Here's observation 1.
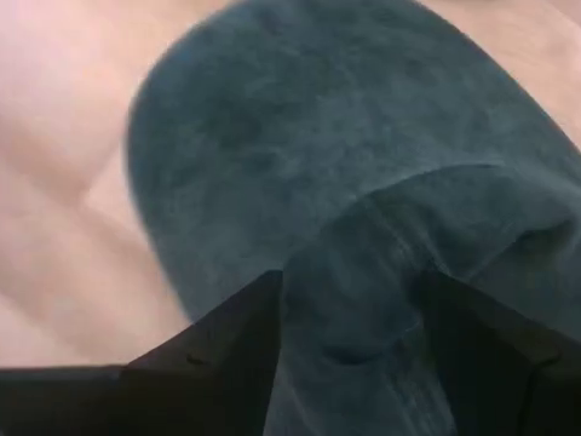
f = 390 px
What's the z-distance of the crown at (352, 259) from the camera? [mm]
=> roughly 124 millimetres
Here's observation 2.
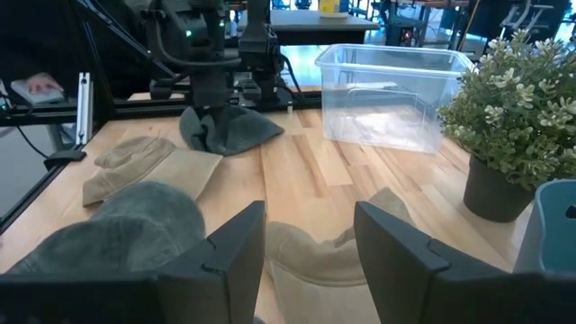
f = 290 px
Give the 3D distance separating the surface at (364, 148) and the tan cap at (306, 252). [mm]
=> roughly 329 millimetres
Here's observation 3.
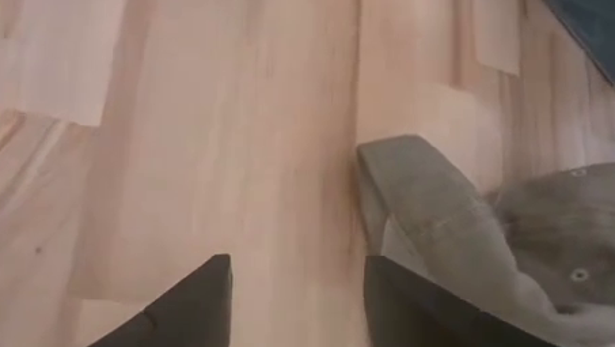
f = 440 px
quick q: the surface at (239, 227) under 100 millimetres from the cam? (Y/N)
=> N
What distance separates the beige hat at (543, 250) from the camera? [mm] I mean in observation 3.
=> roughly 251 millimetres
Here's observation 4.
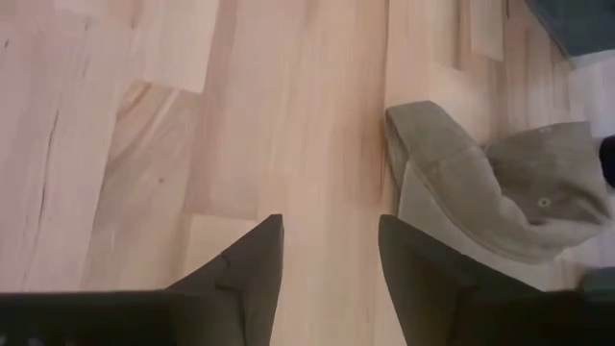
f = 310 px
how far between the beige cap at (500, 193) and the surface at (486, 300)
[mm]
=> roughly 162 millimetres
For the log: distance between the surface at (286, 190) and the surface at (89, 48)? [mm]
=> roughly 149 millimetres
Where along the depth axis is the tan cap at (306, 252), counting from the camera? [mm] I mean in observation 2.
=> roughly 258 millimetres
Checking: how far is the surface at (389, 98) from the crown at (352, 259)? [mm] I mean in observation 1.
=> roughly 58 millimetres
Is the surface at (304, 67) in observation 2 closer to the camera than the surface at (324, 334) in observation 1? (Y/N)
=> N
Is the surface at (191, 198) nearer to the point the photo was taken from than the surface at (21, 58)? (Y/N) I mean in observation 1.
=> Y
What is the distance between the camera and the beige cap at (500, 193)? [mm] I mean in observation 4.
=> roughly 192 millimetres
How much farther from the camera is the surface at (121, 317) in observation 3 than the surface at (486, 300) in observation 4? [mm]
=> 131 millimetres
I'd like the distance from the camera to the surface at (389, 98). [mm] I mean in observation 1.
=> roughly 136 millimetres
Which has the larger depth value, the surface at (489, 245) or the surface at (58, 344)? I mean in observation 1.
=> the surface at (58, 344)
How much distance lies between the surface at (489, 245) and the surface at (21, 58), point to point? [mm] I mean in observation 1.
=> roughly 201 millimetres
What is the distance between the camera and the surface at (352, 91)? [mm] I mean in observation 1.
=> roughly 137 millimetres
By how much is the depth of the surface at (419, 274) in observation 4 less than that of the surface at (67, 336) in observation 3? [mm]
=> 98 millimetres
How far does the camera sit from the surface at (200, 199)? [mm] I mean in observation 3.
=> roughly 215 millimetres
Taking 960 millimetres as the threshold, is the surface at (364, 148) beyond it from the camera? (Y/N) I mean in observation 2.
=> N
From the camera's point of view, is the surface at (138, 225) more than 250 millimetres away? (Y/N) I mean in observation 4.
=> N
